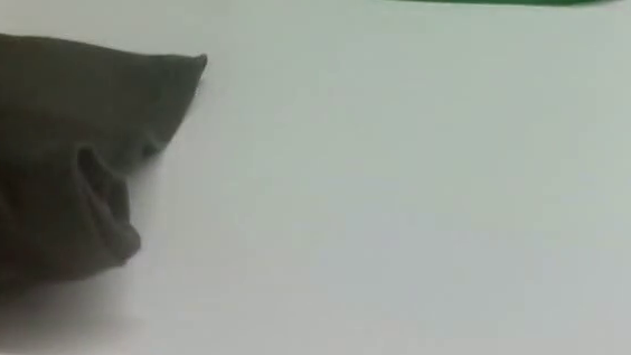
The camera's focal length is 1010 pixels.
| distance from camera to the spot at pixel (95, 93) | 20.8 in |
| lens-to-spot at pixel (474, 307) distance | 15.7 in |
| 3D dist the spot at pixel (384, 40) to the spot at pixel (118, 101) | 6.5 in |
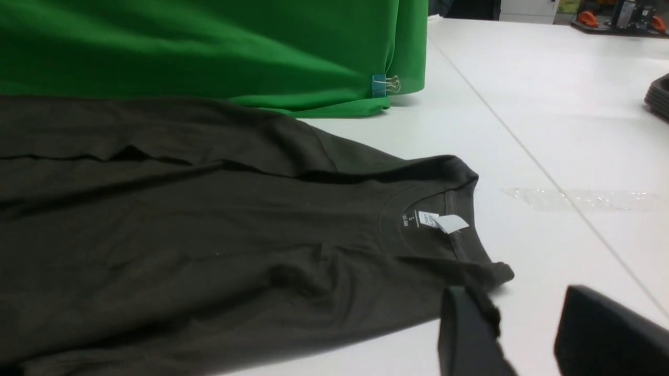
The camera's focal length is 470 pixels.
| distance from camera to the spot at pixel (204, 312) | 13.4 in |
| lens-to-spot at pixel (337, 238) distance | 16.4 in |
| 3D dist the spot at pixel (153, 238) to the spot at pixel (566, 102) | 25.9 in |
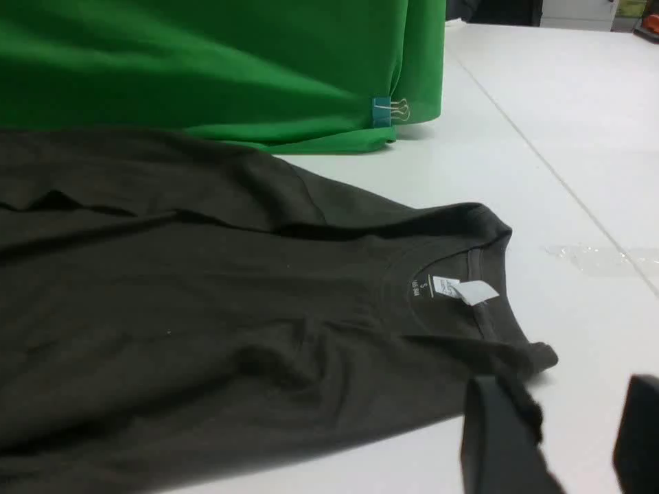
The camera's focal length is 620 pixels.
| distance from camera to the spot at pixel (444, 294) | 17.1 in |
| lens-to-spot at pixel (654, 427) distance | 3.8 in |
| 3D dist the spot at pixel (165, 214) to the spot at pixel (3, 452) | 9.7 in |
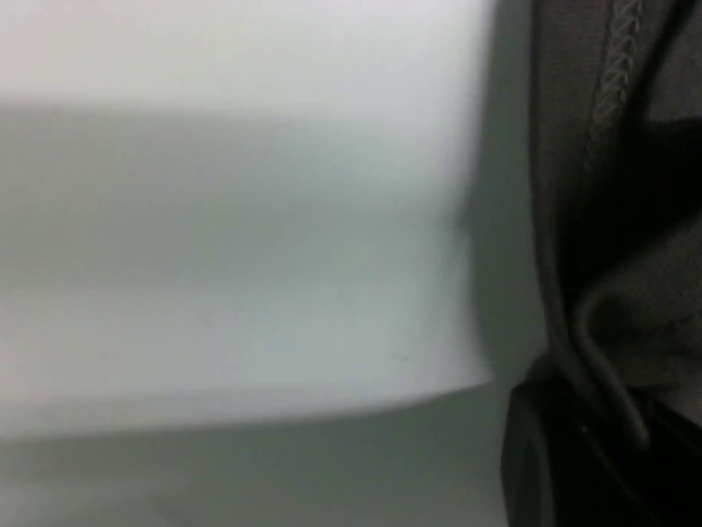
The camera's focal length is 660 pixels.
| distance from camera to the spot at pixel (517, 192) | 4.6 in |
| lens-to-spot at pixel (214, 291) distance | 4.2 in |
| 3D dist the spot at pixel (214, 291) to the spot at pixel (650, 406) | 2.9 in |
